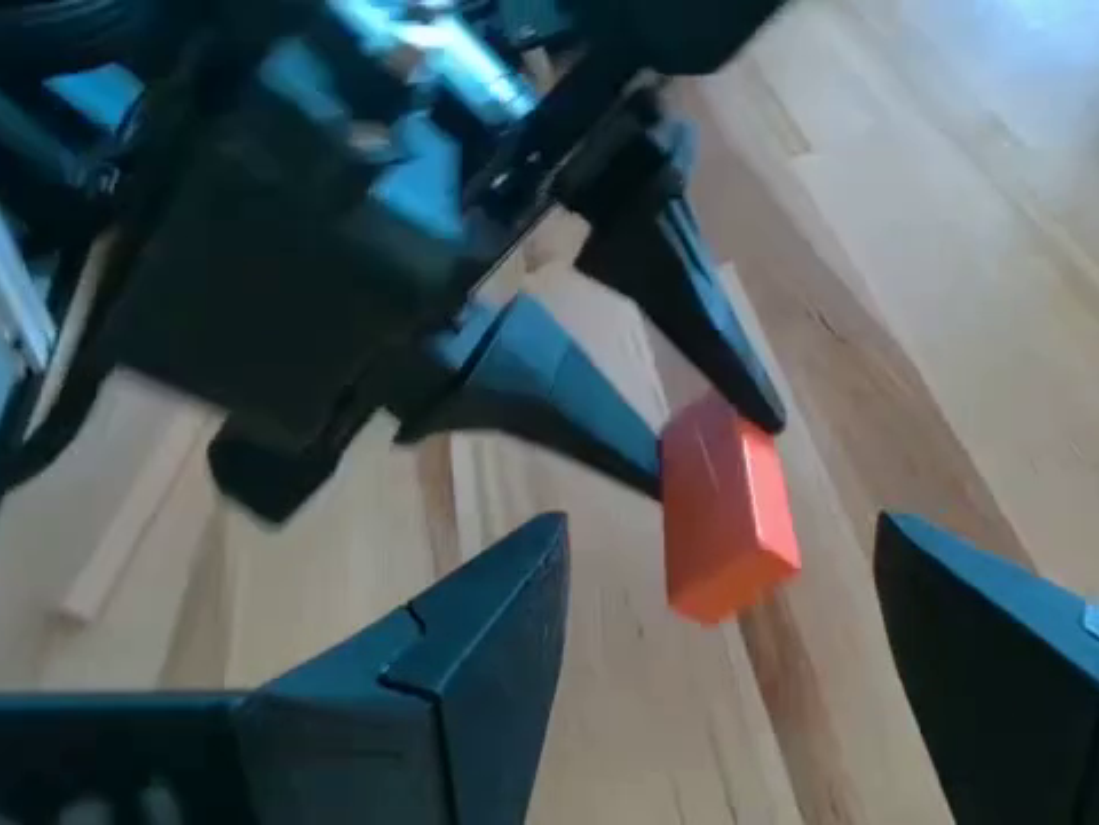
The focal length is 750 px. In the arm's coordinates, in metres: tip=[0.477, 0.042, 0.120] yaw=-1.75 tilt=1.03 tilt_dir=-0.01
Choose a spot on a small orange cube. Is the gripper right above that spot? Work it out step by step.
Small orange cube: pixel (724, 491)
Where the gripper would land: (821, 744)
Error right in the image ~ -0.006 m
Error up in the image ~ 0.028 m
Image right, in the arm's axes = (cos(yaw), sin(yaw)) = (cos(-1.75), sin(-1.75)) = (-0.178, -0.984)
Image up, in the arm's axes = (-sin(yaw), cos(yaw)) = (0.984, -0.178)
Move = error right * image right + error up * image up = -0.006 * (-0.178, -0.984) + 0.028 * (0.984, -0.178) = (0.029, 0.001) m
Goal = tip + move = (0.477, 0.042) + (0.029, 0.001) = (0.506, 0.043) m
Distance to move = sqrt(0.029**2 + 0.001**2) = 0.029 m
Lined up (within 0.02 m)? 0.029 >= 0.02, so no
